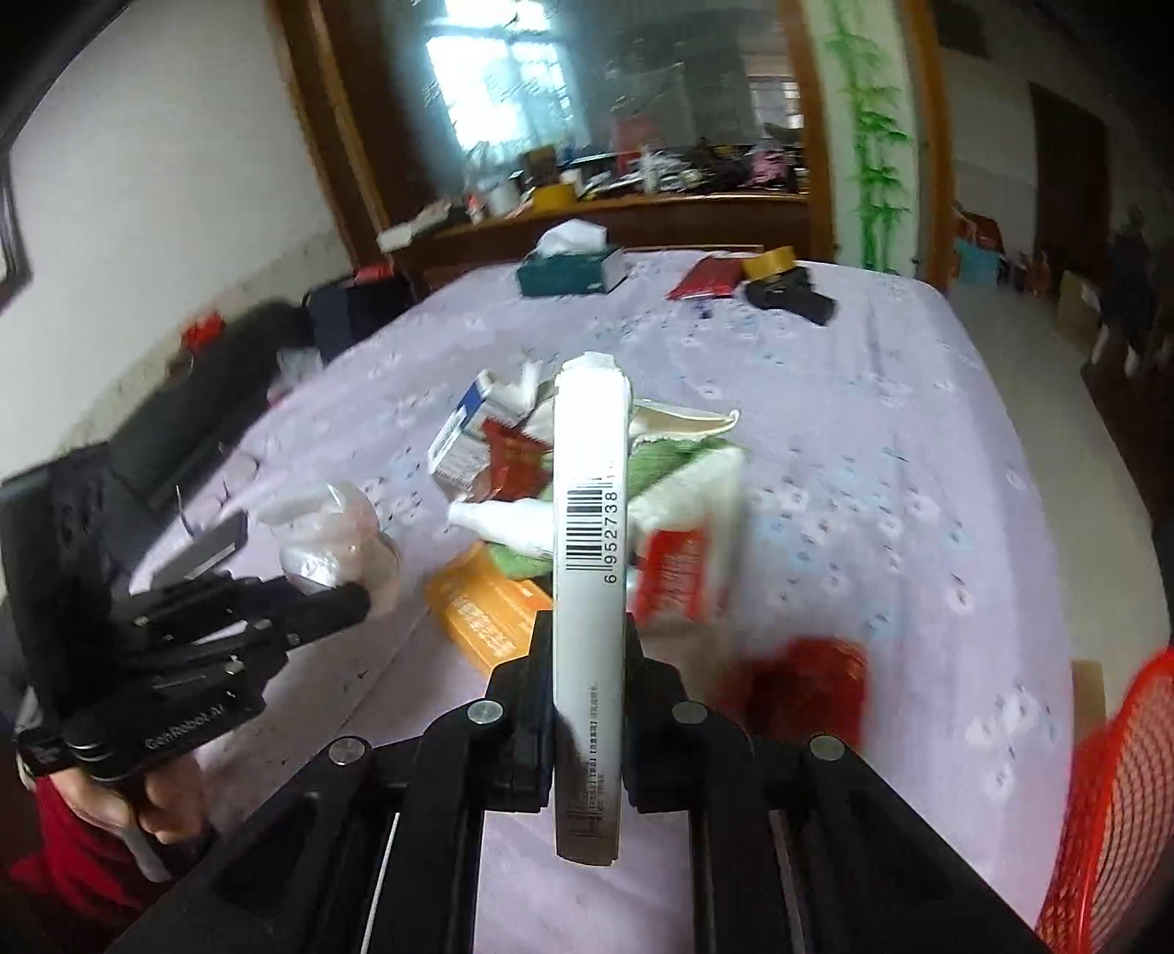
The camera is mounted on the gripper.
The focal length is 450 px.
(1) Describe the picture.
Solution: A black gripper holds up a slim white box with a barcode over a cluttered table with a pale purple floral cloth, while a second gripper is held by a hand at the left.
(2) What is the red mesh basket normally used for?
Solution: Holding or carrying items.
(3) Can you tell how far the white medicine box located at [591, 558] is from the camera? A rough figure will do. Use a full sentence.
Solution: The white medicine box located at [591, 558] is at a depth of 8 cm.
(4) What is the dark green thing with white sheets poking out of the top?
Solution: It is a box of tissues.
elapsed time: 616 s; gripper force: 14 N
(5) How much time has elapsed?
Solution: The elapsed time is 616 s.
